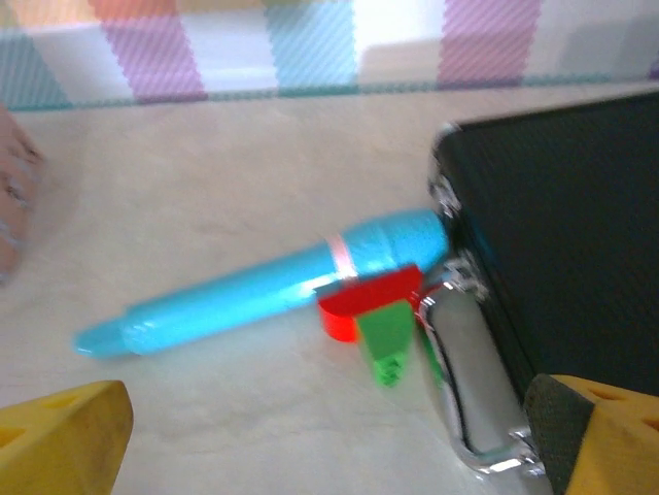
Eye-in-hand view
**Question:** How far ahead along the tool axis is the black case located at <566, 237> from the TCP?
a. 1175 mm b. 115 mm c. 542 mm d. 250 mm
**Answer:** b.

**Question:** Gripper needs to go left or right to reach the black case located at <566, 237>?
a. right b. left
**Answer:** a.

